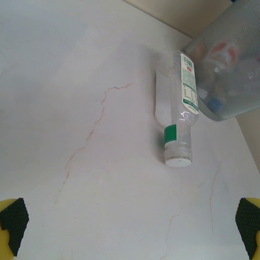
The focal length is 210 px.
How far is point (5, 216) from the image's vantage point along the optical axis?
7.9 centimetres

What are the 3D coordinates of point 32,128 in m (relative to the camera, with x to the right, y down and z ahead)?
(-0.101, -0.001, 0.220)

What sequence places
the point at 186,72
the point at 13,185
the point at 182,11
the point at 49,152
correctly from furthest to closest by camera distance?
1. the point at 182,11
2. the point at 186,72
3. the point at 49,152
4. the point at 13,185

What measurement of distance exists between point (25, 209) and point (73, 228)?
12.9cm

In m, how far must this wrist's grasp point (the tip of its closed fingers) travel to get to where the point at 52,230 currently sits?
0.14

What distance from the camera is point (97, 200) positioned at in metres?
0.24

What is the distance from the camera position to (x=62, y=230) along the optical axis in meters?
0.20

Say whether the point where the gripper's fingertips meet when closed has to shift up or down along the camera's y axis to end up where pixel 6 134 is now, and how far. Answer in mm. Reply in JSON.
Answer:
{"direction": "up", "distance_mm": 31}

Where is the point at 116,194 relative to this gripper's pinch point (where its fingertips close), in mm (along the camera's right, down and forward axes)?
(-17, 43, 162)

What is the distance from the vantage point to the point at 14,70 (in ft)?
0.76

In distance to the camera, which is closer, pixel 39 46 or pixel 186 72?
pixel 39 46

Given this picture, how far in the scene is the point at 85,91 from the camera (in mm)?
287

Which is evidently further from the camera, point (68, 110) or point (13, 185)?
point (68, 110)

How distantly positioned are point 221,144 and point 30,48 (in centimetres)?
43.0

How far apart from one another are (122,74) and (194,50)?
0.715 feet

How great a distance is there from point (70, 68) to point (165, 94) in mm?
162

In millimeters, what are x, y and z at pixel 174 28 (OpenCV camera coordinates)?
(128, -294, 614)

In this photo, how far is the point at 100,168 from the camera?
0.839 feet

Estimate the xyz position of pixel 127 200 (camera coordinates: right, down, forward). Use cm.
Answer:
(-0.3, 8.7, 26.3)

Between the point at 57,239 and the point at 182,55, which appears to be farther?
the point at 182,55

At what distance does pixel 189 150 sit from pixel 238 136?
0.34 metres

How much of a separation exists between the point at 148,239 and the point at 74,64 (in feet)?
0.81

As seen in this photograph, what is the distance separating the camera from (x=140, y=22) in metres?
0.47

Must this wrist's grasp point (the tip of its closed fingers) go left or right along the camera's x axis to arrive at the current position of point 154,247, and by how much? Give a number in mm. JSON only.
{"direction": "right", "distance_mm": 30}

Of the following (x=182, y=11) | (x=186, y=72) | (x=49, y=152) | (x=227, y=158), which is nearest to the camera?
(x=49, y=152)

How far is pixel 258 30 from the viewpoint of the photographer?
365mm

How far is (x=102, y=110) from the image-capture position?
0.29 m
